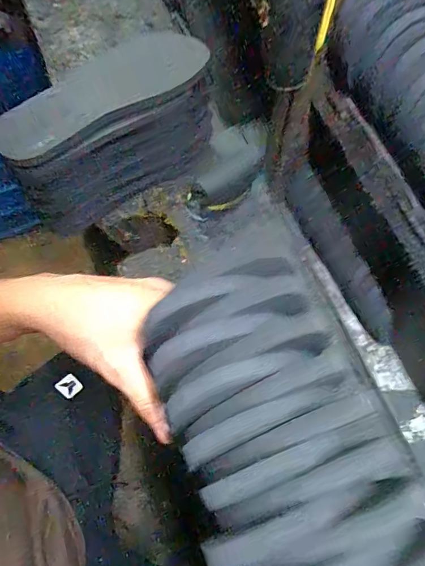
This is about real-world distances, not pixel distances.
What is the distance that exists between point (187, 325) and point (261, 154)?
0.26 metres

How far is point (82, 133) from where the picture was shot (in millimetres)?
433

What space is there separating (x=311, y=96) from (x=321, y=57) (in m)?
0.05

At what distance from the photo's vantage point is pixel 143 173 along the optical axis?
52.7 centimetres

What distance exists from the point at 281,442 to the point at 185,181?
0.37m

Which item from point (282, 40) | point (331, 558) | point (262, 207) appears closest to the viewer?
point (282, 40)

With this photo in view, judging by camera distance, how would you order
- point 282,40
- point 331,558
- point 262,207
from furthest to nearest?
point 262,207
point 331,558
point 282,40

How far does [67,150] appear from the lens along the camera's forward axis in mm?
445

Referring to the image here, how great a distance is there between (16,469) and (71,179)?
369 millimetres

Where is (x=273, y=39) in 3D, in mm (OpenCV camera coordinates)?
(54, -214, 365)

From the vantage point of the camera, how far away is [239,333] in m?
0.56

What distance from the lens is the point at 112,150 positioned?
47.2cm

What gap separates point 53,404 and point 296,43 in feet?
1.71

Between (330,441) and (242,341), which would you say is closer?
(330,441)

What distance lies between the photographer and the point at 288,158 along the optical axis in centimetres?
49.1

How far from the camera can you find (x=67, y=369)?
1.807ft

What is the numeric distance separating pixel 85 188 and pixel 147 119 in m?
0.12

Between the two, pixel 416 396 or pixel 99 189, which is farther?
pixel 99 189

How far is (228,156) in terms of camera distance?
503 mm

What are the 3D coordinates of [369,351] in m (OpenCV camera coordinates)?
(0.193, 0.087, 0.467)

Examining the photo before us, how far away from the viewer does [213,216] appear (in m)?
0.56

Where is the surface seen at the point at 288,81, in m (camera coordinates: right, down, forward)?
(0.076, -0.198, 0.403)
